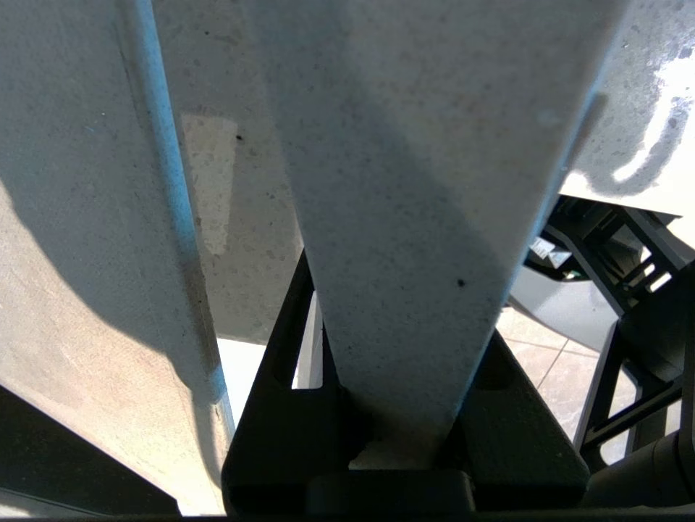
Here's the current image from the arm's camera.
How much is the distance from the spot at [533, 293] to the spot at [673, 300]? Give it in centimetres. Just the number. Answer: 37.0
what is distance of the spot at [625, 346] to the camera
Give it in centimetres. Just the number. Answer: 71.1
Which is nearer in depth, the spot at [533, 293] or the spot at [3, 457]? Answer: spot at [3, 457]
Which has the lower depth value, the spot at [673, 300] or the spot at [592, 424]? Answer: spot at [592, 424]
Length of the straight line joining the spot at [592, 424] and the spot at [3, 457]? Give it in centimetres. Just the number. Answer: 73.9
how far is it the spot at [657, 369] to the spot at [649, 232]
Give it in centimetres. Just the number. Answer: 21.2
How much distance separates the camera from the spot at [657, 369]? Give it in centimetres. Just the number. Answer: 65.0
